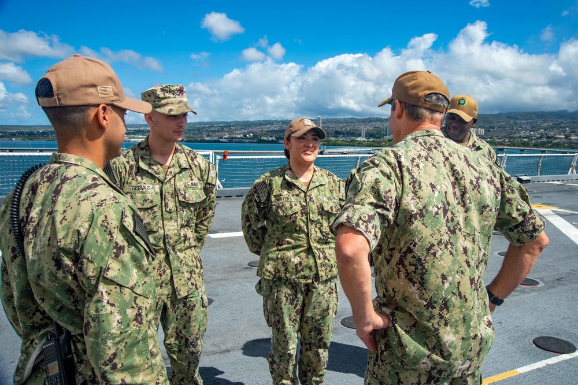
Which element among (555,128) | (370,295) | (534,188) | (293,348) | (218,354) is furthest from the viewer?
(555,128)

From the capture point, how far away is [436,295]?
1920mm

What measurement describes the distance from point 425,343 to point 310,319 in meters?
1.36

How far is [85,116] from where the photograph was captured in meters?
1.63

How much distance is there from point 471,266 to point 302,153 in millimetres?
1765

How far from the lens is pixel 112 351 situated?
4.77ft

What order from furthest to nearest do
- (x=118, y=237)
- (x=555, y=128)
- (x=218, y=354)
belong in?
(x=555, y=128)
(x=218, y=354)
(x=118, y=237)

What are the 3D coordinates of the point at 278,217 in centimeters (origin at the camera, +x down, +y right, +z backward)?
(19, -8, -332)

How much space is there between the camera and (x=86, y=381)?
1.56m

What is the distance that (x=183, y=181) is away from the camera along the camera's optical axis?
318 cm

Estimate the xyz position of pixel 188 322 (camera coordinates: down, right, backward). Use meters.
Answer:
(0.90, -0.70, -3.00)

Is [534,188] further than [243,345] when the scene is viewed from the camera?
Yes

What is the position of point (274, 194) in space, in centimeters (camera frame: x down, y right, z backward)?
(2, -12, -338)

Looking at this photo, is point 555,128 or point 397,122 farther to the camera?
point 555,128

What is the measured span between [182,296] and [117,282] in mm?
1552

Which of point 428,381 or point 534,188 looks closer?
point 428,381

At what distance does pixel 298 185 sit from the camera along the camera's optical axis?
11.1 feet

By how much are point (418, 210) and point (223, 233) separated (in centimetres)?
637

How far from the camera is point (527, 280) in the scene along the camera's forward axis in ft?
19.6

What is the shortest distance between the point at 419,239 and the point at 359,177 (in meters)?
0.38

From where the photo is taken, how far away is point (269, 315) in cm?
323

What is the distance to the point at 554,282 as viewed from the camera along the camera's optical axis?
5.89 m

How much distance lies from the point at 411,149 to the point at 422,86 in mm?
308
